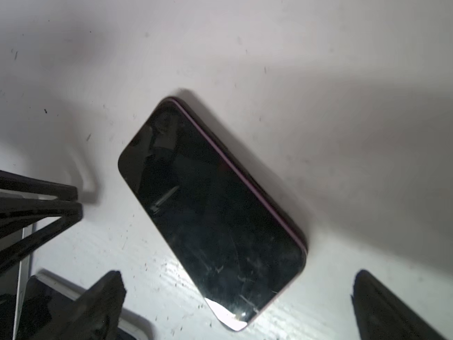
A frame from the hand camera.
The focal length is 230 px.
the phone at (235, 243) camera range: 15.6cm
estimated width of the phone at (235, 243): 7.8cm
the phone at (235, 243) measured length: 15.0cm
